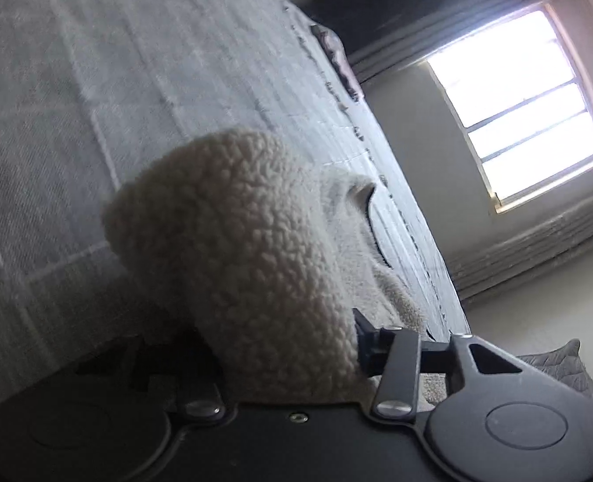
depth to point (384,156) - 105.0 cm
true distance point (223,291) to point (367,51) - 234.9 cm
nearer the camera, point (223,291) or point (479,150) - point (223,291)
